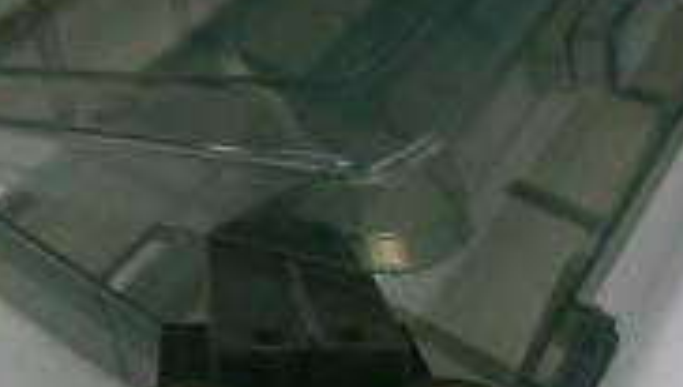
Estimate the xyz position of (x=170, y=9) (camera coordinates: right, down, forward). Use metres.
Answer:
(-0.049, -0.052, 0.228)

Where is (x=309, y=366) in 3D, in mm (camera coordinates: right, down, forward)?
(-3, 17, 78)

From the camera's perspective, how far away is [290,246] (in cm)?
9.6

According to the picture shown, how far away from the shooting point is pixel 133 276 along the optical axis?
180mm

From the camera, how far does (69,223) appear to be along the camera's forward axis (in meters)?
0.188

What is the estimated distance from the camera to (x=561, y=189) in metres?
0.208

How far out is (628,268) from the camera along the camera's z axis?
194 millimetres

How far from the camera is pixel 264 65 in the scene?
0.746 feet

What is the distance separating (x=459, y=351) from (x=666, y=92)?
102 millimetres

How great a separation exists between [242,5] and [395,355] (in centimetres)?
18.4

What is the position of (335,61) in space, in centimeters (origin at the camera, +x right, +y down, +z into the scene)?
(-0.3, -3.6, 22.9)

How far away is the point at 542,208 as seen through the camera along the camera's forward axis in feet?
0.667

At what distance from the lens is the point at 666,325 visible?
185mm

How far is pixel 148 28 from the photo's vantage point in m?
0.223
